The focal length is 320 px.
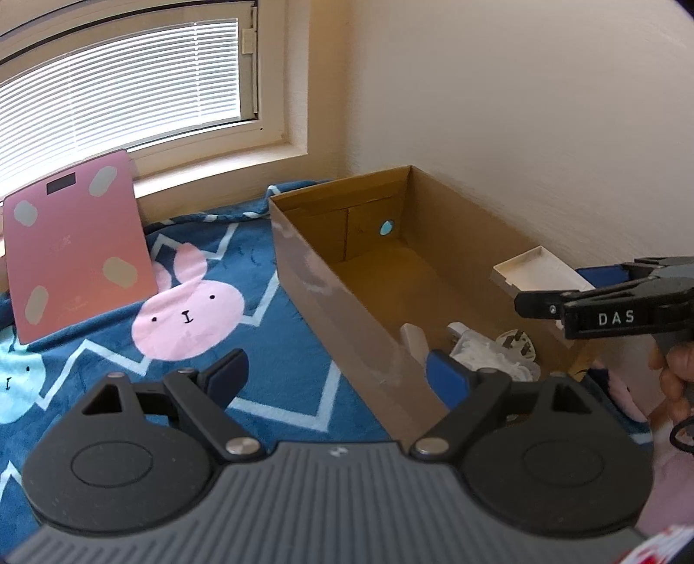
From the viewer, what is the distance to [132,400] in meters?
0.07

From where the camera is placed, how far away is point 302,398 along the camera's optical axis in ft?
0.99

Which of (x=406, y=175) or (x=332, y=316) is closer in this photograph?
(x=332, y=316)

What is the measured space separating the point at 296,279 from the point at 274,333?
7.2cm

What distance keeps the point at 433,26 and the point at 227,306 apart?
0.47m

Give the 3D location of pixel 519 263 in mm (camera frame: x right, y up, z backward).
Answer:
(149, 9, -236)

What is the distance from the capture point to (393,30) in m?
0.39

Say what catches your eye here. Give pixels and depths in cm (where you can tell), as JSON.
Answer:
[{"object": "open cardboard box", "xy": [304, 269], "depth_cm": 31.1}, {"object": "blue blanket", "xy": [182, 312], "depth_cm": 38.1}, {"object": "pink bathroom scale", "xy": [74, 247], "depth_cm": 36.1}, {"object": "plug", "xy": [525, 350]}]

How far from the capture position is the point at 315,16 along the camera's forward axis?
16.62 inches

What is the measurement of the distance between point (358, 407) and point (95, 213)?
1.493 feet

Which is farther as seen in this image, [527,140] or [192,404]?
[527,140]

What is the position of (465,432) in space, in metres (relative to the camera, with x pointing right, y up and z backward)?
(0.029, -0.036, -0.064)

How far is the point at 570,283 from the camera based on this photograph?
22.6cm

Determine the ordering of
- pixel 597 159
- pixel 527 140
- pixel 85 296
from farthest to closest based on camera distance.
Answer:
pixel 85 296 > pixel 527 140 > pixel 597 159

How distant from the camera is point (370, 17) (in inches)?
16.06

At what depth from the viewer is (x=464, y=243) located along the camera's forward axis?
39.4 centimetres

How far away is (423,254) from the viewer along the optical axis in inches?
18.56

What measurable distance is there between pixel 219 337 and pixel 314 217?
0.18 m
